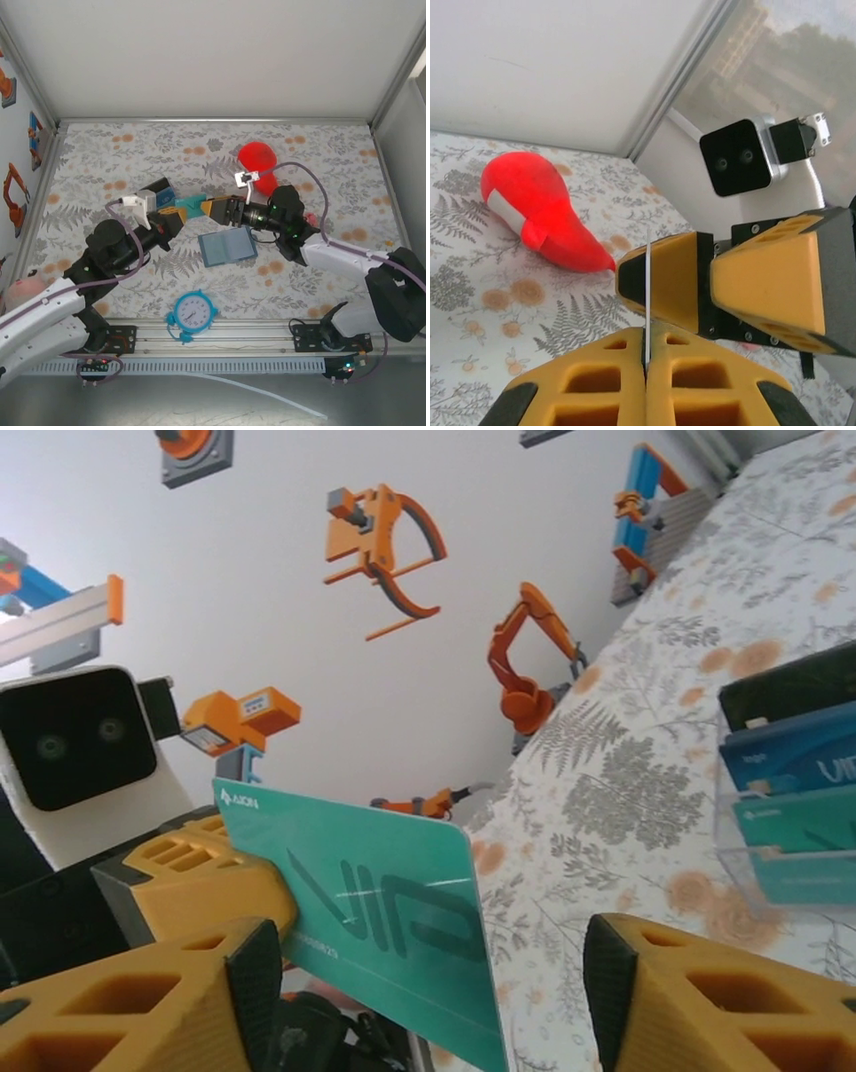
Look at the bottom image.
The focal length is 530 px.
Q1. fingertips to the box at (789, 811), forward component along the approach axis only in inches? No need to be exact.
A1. 6

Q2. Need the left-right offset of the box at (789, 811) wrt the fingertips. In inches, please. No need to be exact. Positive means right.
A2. 7

